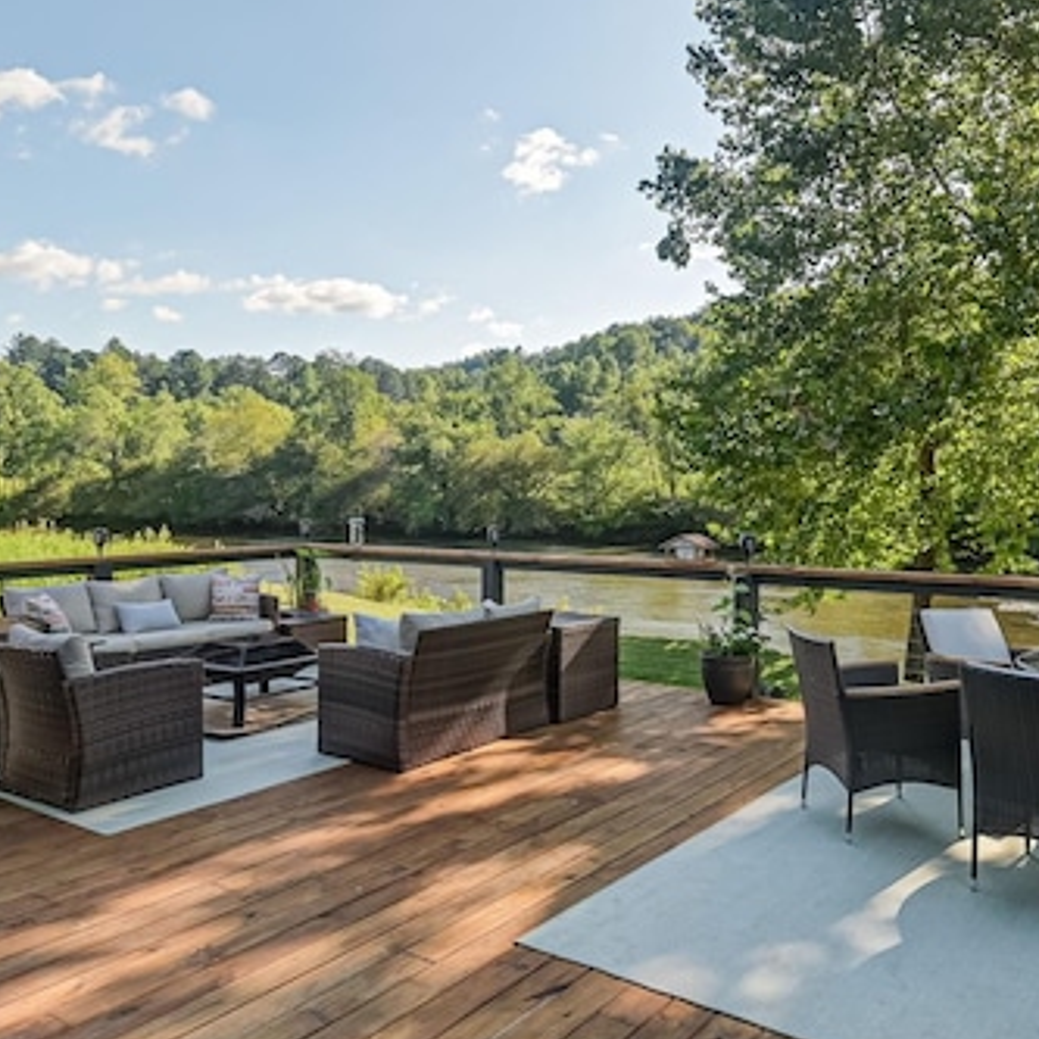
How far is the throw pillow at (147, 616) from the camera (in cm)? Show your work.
Endpoints: (115, 619), (178, 614)
Real span ≈ 40.0 cm
Span in pixels = √((178 − 115)² + (619 − 614)²) = 63 px
Focal length ≈ 1020 px
Distance = focal length × real span / span in pixels = 1020 × 40.0 / 63 = 647.6 cm
